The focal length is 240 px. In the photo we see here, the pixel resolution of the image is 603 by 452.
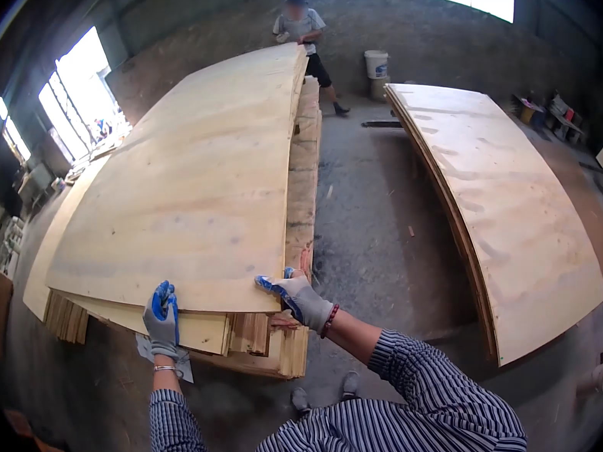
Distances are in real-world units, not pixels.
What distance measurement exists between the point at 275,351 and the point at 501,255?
1164 mm

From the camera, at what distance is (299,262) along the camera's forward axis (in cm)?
85.8

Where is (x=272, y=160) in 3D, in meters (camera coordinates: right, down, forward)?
(-0.082, -0.185, 0.647)

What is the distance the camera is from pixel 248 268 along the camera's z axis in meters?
0.467

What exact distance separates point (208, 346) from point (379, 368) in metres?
0.325

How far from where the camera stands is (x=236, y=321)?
1.695 ft

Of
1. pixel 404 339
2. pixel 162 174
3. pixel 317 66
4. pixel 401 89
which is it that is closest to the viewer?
pixel 404 339

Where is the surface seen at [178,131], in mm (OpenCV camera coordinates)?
(-578, -437, 931)

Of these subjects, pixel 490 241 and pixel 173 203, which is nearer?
pixel 173 203

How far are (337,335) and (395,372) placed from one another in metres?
0.124

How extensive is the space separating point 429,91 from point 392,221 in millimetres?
1427

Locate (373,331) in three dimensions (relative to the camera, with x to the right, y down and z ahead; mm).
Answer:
(120, 179, 357)

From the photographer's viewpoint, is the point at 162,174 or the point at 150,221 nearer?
the point at 150,221

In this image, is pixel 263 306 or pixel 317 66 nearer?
pixel 263 306

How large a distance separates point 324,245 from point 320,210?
1.011 ft

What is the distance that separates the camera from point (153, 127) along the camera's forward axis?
108.5 cm

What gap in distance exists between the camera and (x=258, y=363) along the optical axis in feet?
2.258

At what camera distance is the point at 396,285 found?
140.7 centimetres

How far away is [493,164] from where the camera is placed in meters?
1.168

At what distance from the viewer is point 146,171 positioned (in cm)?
79.3

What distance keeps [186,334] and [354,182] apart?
5.932ft

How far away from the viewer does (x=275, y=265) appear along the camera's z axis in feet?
1.517

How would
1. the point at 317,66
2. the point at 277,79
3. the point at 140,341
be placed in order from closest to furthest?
the point at 140,341
the point at 277,79
the point at 317,66
